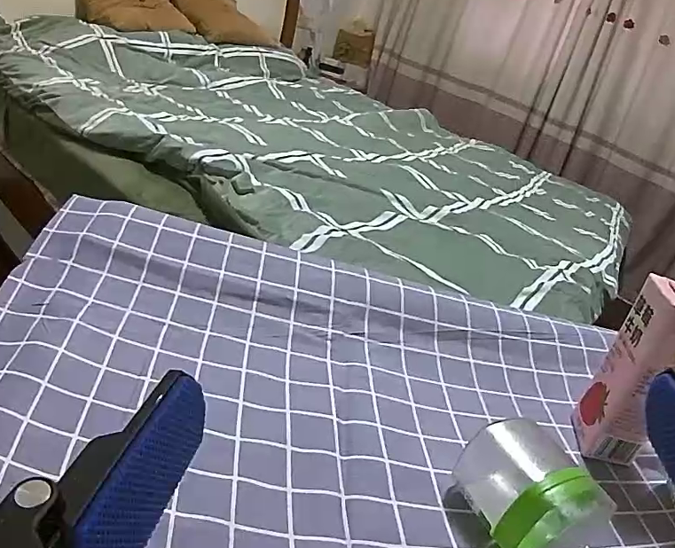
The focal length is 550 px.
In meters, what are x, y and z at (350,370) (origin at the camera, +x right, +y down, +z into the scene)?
(0.008, 0.060, 0.337)

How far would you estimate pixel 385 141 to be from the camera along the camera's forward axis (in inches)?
69.64

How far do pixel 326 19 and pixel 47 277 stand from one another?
3.229 m

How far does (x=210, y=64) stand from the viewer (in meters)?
1.978

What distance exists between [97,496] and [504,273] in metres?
0.966

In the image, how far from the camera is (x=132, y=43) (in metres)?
1.681

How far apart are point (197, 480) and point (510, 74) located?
10.106ft

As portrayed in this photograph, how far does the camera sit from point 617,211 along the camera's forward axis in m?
1.915

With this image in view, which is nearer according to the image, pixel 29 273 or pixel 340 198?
pixel 29 273

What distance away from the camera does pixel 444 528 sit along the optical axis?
0.241 meters

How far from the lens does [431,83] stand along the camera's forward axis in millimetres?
3104

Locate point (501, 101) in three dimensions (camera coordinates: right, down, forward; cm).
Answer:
(92.8, -98.8, 291.5)

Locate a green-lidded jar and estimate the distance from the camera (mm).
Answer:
(530, 497), 218 mm

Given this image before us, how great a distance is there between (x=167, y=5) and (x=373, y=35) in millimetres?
1649

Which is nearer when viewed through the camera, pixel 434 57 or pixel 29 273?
pixel 29 273

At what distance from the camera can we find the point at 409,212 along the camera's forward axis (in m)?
1.169

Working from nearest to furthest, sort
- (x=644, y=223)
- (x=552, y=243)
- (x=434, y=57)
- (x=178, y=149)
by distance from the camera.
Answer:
1. (x=178, y=149)
2. (x=552, y=243)
3. (x=644, y=223)
4. (x=434, y=57)

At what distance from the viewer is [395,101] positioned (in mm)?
3137
